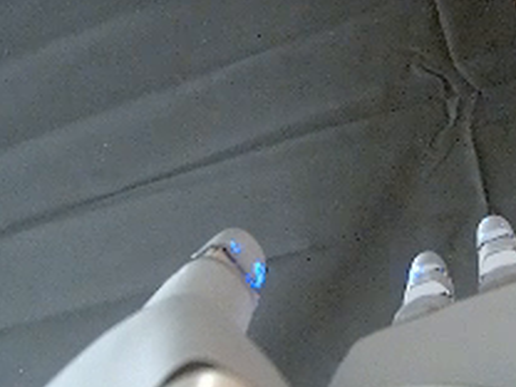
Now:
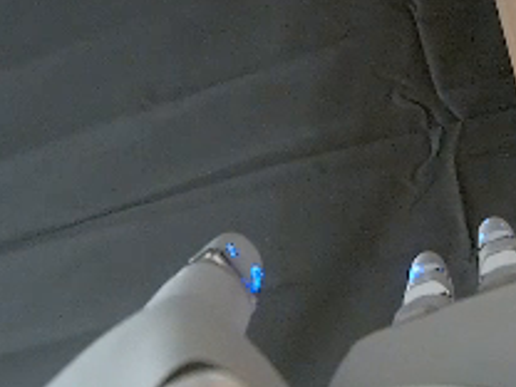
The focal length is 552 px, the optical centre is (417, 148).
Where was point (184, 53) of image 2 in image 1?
[211, 29]
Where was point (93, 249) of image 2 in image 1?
[132, 216]
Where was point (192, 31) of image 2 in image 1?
[217, 7]
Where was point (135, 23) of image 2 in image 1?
[162, 1]
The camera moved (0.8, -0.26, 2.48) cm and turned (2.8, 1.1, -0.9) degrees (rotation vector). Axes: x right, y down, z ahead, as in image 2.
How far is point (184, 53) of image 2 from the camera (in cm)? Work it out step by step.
Match in image 1: (211, 29)
Lens distortion: small, but non-square pixels can throw off triangulation
Estimated depth ≈ 56.2 cm
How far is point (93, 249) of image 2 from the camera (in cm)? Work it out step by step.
Match in image 1: (132, 216)
Lens distortion: small, but non-square pixels can throw off triangulation
Estimated depth ≈ 52.6 cm
